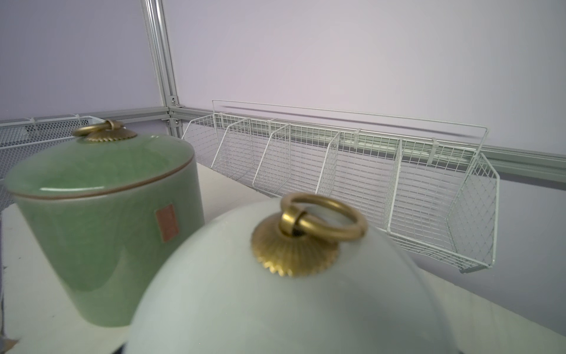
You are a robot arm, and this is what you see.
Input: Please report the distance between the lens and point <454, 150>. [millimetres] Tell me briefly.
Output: The distance between the lens and point <454, 150> is 309 mm.
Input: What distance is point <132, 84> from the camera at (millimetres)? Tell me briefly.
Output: Point <132, 84> lies at roughly 513 mm from the camera.
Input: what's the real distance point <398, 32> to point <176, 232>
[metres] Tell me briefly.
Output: Point <176, 232> lies at a distance from point <398, 32> of about 0.380 m.
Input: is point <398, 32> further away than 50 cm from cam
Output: nope
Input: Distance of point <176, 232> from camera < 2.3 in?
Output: nope
